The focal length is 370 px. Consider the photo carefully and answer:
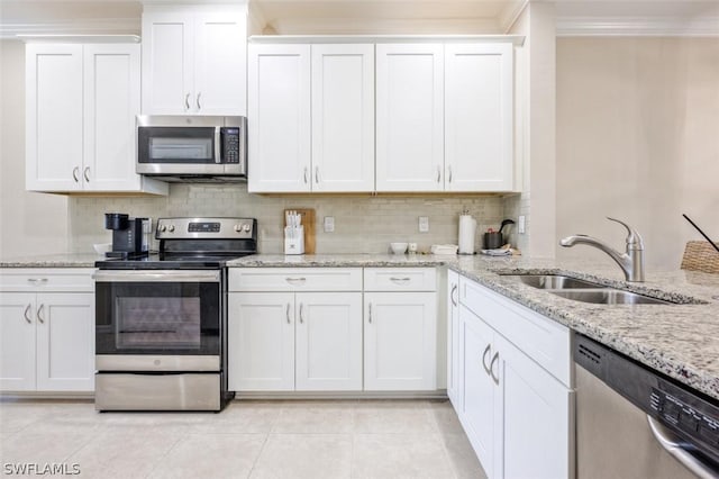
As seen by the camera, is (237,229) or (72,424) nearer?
(72,424)

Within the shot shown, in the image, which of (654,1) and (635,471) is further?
(654,1)

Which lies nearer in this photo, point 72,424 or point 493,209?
point 72,424

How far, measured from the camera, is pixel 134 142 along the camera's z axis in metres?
2.63

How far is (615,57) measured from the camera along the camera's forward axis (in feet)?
9.56

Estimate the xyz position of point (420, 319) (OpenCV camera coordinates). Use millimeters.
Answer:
(388, 509, 2346)

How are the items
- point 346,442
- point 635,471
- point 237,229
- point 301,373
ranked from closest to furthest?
point 635,471
point 346,442
point 301,373
point 237,229

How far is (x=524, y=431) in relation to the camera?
1143mm

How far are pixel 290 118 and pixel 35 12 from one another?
2.15 metres

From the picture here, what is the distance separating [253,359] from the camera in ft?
7.66

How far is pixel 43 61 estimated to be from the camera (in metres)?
2.60

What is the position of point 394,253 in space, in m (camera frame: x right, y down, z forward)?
(0.27, 0.11, 2.85)

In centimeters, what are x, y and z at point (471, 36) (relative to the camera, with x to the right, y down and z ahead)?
(78, -141, 257)

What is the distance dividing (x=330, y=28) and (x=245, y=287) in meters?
2.13

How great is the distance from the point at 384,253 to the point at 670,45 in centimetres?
279

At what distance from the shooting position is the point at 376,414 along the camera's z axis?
223 cm

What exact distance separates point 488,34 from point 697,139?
186 centimetres

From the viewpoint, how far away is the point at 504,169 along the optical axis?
261 cm

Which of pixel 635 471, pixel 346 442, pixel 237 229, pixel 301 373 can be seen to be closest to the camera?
pixel 635 471

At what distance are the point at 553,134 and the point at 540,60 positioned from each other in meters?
0.51

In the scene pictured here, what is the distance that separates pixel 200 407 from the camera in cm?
221

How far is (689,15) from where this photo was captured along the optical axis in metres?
2.83

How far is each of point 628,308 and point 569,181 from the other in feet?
7.56
